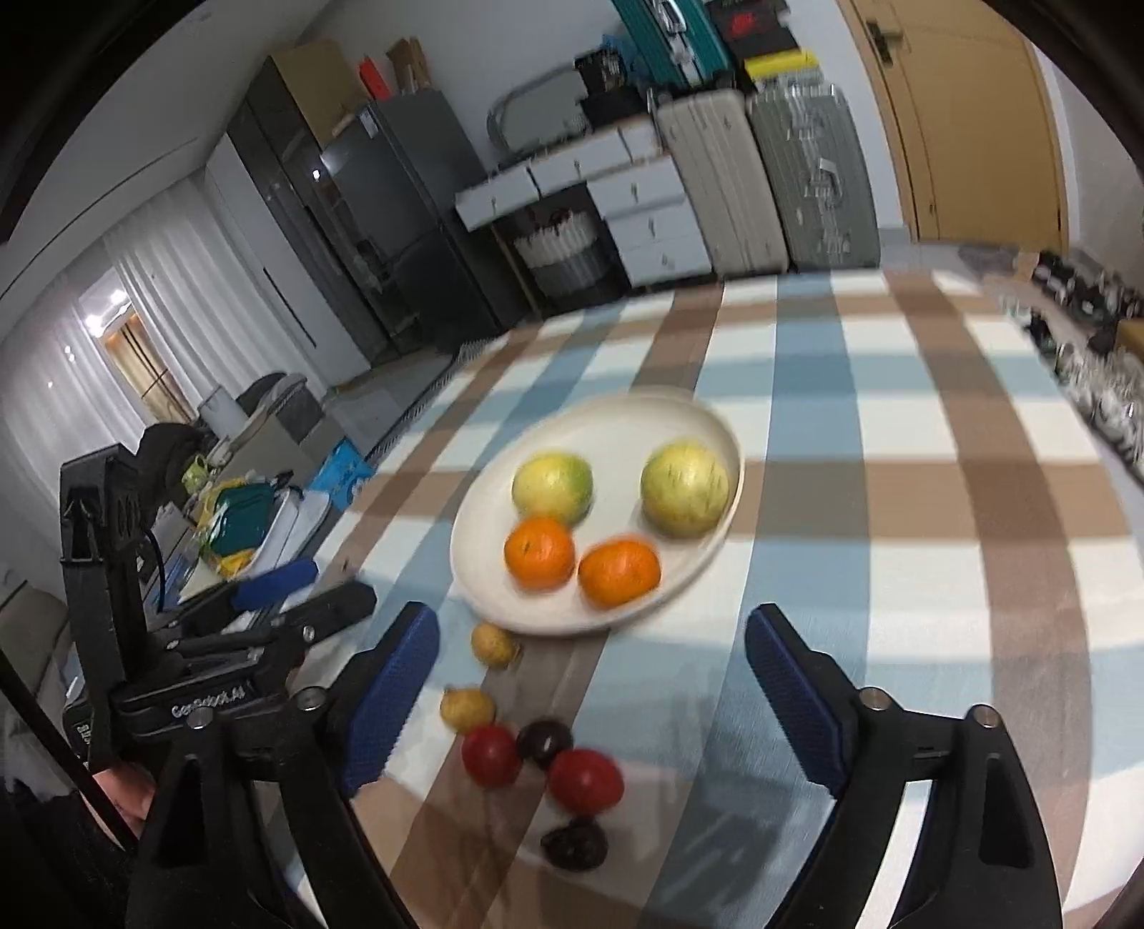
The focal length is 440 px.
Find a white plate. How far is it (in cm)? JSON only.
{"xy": [617, 430], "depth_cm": 33.4}
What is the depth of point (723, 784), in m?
0.147
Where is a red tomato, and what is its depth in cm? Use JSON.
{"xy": [585, 782], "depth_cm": 14.5}
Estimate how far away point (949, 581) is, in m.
0.160
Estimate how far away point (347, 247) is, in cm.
232.5
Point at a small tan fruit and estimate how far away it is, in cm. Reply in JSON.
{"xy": [466, 707], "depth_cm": 19.3}
